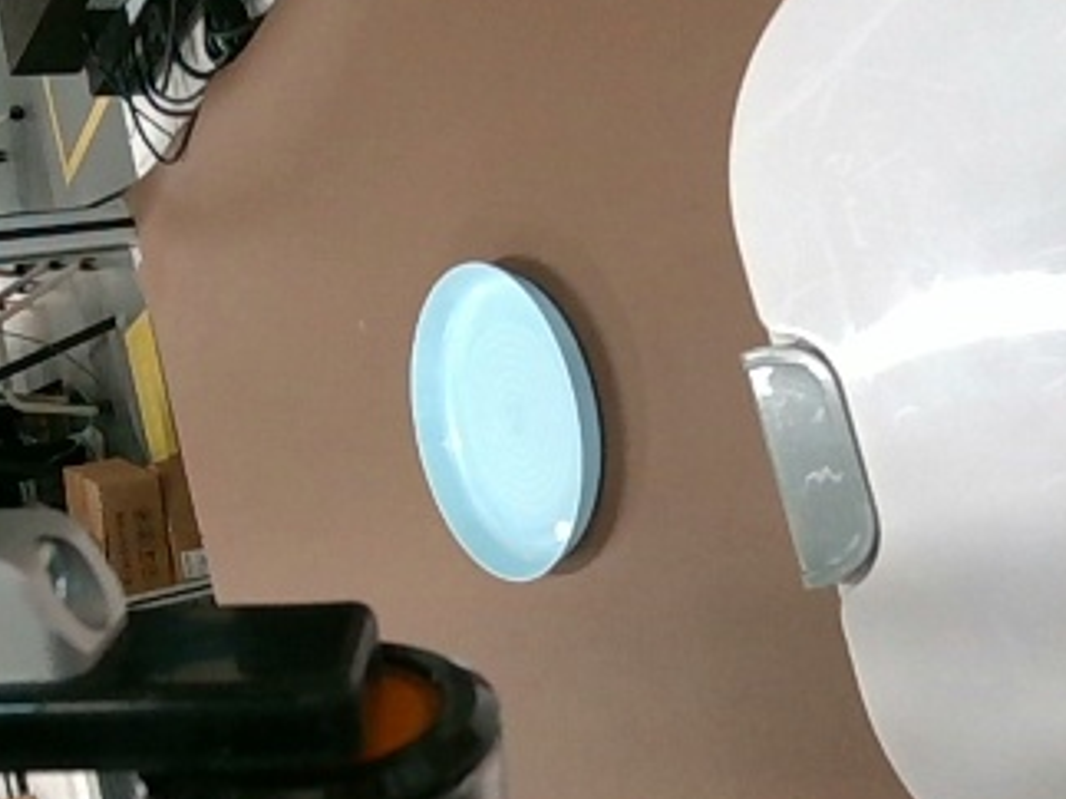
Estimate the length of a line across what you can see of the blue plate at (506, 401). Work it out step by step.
True span: about 18.3 cm
Edges: (504, 272), (504, 579)
Span in pixels = 579 - 272 = 307 px
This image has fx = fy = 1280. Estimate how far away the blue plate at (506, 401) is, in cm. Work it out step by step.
Distance from the camera = focal length * true span / span in pixels = 1280 * 18.3 / 307 = 76.3 cm
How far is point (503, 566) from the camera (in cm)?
76.1
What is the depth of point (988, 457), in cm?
28.6
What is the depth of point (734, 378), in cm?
58.0
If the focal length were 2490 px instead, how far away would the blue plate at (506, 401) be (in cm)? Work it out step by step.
Distance from the camera = focal length * true span / span in pixels = 2490 * 18.3 / 307 = 148.4 cm
